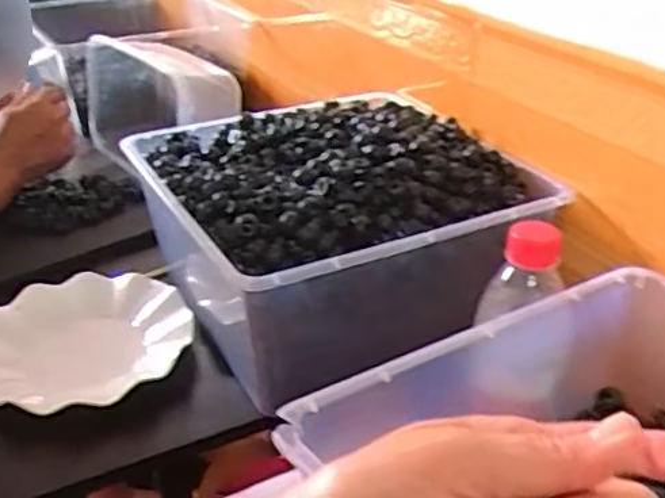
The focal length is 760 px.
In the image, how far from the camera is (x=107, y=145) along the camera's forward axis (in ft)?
3.184

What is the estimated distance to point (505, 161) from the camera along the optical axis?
646mm

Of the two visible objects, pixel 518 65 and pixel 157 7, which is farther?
pixel 157 7

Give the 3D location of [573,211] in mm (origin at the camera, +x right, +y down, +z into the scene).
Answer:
(186, -29, 587)

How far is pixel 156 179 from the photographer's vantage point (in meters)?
0.616

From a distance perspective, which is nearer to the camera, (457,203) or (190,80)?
(457,203)

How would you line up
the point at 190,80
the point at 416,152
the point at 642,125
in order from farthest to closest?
the point at 190,80, the point at 416,152, the point at 642,125

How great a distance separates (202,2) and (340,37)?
22.1 centimetres

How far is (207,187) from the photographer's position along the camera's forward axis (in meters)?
0.585

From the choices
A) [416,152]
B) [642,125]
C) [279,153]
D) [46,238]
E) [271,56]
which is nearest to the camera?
[642,125]

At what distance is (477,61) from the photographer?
65.9 cm

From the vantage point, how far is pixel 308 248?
0.537 m

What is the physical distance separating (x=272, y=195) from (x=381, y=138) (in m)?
0.116

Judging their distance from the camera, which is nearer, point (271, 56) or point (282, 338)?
point (282, 338)

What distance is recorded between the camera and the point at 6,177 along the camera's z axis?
2.511ft

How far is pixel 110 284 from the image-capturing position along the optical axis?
70.5cm

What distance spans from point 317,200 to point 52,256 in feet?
1.096

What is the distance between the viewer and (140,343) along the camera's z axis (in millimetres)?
656

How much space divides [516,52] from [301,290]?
0.274 metres

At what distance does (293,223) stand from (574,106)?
24.0 centimetres

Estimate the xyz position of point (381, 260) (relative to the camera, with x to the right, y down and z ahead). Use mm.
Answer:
(34, 8, 525)

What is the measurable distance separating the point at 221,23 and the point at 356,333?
645mm

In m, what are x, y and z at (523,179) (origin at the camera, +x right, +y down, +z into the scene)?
(0.159, -0.058, 0.632)
